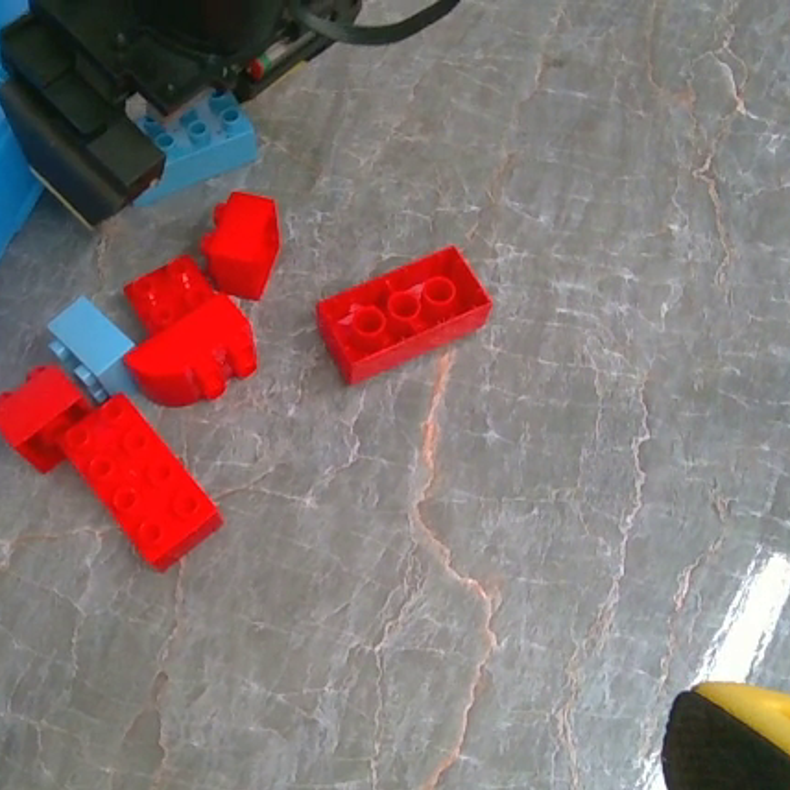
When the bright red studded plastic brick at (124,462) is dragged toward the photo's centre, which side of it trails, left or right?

Left.

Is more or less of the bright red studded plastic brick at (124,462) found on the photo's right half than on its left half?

Less.

